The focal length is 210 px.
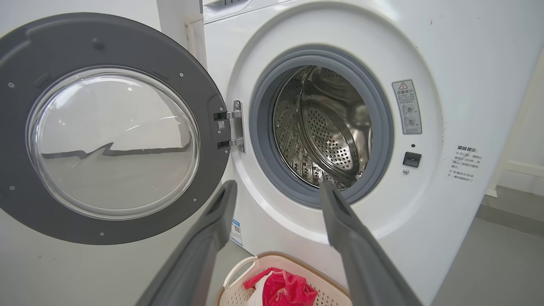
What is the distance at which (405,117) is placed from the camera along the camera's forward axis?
1.056ft

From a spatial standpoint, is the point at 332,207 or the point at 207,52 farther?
the point at 207,52

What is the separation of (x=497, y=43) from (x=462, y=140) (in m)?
0.12

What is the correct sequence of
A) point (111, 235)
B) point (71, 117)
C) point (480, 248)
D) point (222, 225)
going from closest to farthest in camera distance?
1. point (222, 225)
2. point (71, 117)
3. point (111, 235)
4. point (480, 248)

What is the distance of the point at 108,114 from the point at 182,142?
146 mm

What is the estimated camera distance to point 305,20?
37.0 cm

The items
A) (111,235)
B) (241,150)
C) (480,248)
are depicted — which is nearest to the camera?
(111,235)

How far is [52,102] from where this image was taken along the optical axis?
13.64 inches

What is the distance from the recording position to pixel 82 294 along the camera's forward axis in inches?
24.41

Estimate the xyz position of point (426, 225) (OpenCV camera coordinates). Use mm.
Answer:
(254, 89, 333)

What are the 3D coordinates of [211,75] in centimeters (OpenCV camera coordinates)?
(-16.0, -25.8, 56.5)

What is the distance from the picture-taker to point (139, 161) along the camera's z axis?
45.0cm

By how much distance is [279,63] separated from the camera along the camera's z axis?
17.13 inches

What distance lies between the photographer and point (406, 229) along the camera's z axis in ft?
1.17

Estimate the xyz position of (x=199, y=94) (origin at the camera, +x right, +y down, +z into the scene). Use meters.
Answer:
(-0.165, -0.175, 0.484)

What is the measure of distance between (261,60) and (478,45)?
14.51 inches

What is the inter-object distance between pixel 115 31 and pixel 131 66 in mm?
60

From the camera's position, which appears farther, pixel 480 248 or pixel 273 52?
pixel 480 248

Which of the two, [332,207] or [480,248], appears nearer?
[332,207]

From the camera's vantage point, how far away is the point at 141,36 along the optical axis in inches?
15.35

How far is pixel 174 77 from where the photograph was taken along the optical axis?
0.44 m

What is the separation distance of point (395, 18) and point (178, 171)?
0.50m

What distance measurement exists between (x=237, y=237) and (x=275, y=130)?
41.7cm
